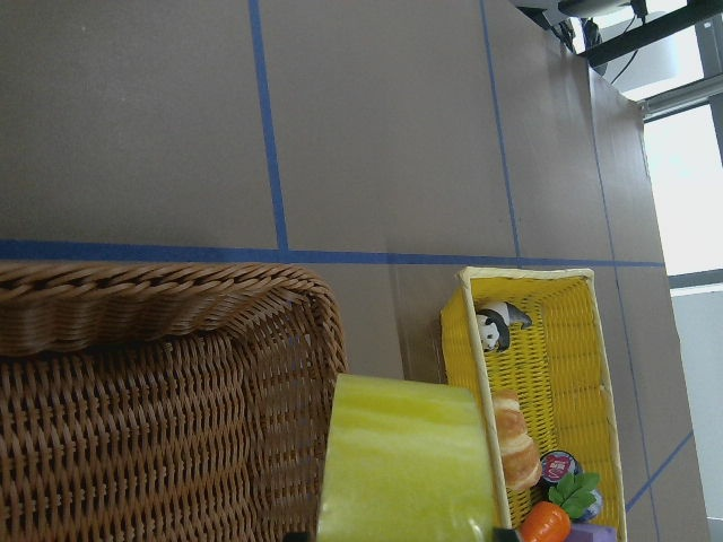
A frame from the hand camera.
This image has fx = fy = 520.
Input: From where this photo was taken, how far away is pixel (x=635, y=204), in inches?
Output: 45.3 in
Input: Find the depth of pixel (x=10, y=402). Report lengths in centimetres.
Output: 24.5 cm
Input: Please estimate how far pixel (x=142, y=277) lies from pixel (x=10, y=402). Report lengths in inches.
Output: 3.4 in
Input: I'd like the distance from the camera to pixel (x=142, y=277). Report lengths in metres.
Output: 0.242 m
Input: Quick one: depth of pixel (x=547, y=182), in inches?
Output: 31.4 in
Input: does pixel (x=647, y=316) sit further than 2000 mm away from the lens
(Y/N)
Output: N
